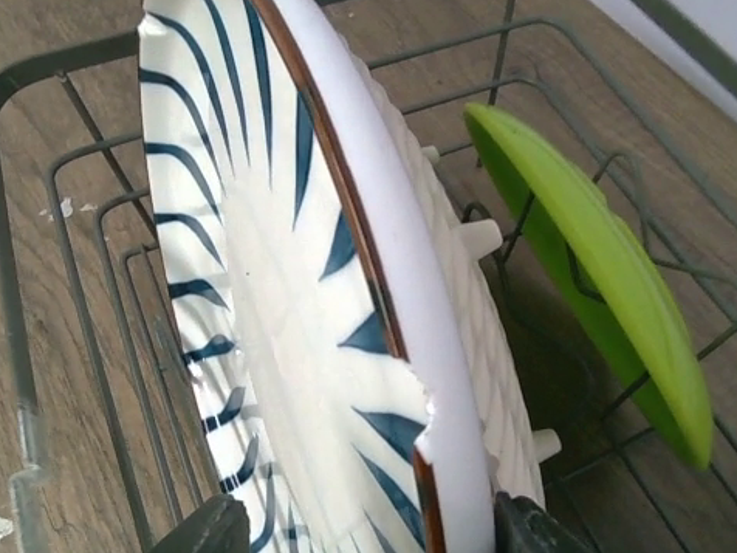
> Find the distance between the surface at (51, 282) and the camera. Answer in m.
0.298 meters
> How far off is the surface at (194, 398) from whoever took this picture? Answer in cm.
26.3 centimeters
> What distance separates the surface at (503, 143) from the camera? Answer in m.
0.182 meters
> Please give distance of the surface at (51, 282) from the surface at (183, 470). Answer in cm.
12.2 centimeters
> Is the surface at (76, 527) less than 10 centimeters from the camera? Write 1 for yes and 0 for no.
0
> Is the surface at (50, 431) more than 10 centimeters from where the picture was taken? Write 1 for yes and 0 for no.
1
